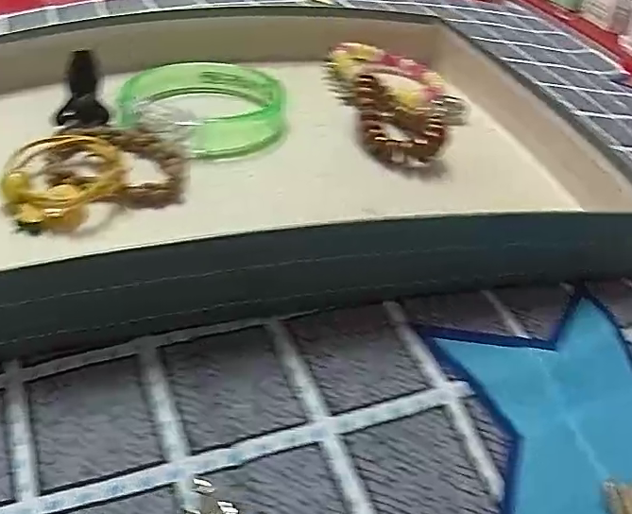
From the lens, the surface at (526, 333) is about 19.0 centimetres away.
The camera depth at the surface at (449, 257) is 18.3 centimetres.
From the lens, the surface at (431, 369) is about 17.1 centimetres away.
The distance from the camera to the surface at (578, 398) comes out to 17.3 centimetres.
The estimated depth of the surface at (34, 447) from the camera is 13.1 centimetres.
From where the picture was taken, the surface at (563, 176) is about 27.5 centimetres away.
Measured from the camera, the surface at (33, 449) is 13.1 centimetres away.
